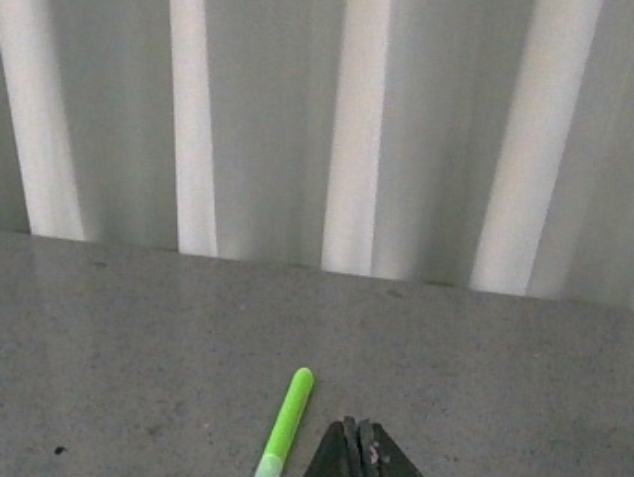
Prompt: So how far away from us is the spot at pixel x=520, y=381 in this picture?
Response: 57.7 centimetres

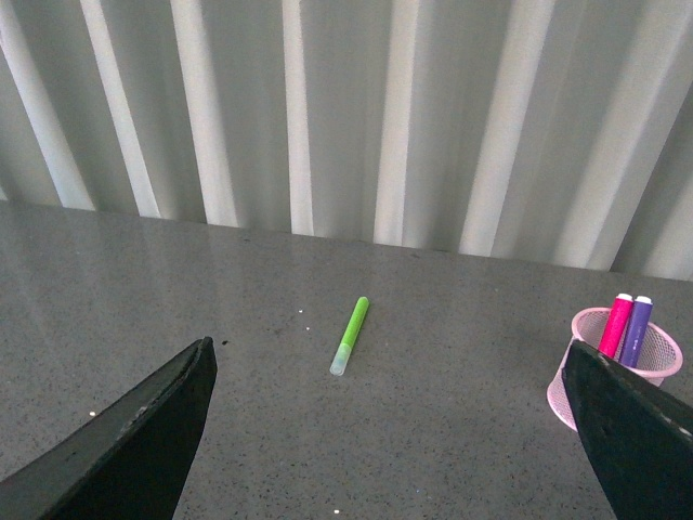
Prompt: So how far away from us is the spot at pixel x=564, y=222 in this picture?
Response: 68.8 centimetres

